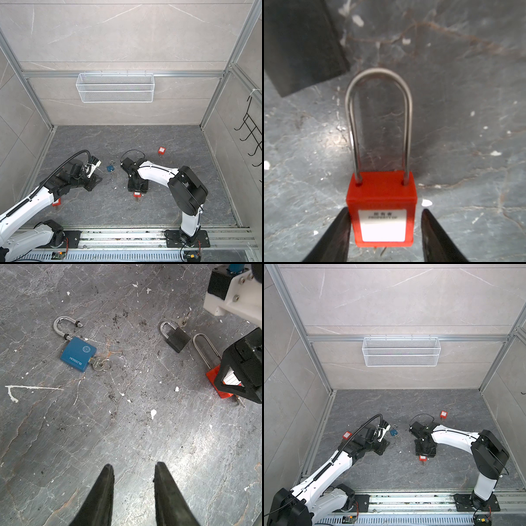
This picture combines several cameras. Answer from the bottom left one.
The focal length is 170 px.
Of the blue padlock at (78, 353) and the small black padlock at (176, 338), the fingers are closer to the blue padlock.
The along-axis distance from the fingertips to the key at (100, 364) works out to 16.0 cm.
